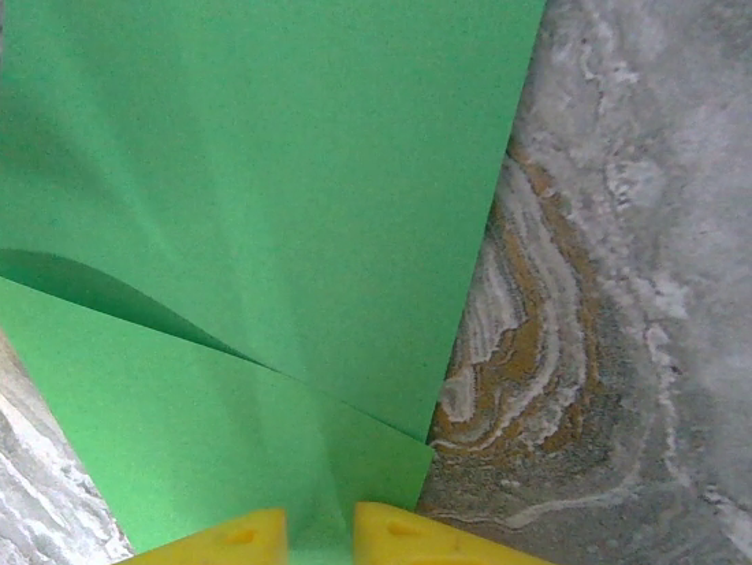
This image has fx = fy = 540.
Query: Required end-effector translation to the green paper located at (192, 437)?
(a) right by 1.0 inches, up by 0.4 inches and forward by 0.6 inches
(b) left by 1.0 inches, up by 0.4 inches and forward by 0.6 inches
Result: (b)
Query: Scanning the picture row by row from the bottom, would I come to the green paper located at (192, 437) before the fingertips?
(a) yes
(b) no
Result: (b)
